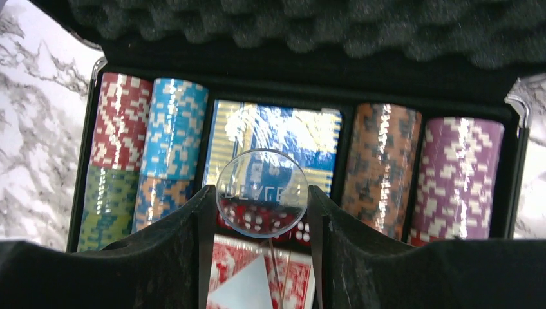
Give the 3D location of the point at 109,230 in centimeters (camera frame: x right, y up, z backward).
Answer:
(-11.9, -5.3, -20.0)

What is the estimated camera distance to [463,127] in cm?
15.2

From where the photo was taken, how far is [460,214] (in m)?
0.150

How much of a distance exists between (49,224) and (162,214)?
0.161 meters

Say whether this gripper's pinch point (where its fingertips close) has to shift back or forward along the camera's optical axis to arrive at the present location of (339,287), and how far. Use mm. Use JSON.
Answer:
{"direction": "back", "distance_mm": 78}

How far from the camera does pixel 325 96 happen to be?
0.574ft

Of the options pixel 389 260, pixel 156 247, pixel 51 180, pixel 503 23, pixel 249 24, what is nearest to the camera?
pixel 389 260

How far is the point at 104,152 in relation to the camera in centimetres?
19.7

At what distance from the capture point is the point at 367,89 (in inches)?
6.68

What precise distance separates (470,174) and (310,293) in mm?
123

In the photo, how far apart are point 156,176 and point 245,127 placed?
6.9 cm

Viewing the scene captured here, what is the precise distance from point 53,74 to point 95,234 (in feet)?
0.571

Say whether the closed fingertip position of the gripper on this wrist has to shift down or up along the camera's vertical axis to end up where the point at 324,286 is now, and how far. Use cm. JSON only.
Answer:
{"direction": "down", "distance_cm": 2.4}

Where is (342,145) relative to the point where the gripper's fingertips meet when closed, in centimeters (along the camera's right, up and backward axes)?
(5.0, 2.6, -3.5)

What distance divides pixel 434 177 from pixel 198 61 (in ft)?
0.549

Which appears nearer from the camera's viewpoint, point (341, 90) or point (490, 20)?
point (490, 20)

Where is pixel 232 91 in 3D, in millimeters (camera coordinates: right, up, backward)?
(-30, 46, -196)

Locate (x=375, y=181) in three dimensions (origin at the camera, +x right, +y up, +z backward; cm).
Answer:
(5.8, -1.4, -16.1)

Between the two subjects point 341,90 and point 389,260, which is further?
point 341,90

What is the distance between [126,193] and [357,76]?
0.588 ft

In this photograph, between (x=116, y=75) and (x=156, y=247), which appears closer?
(x=156, y=247)

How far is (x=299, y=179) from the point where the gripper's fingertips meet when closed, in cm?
2.0

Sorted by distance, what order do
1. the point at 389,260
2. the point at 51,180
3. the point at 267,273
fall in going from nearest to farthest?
the point at 389,260 < the point at 267,273 < the point at 51,180

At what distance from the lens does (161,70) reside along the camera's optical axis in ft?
0.649

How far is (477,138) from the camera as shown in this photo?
0.492 ft

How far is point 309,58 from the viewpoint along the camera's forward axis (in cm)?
17.4

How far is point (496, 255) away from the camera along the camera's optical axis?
3.3 centimetres
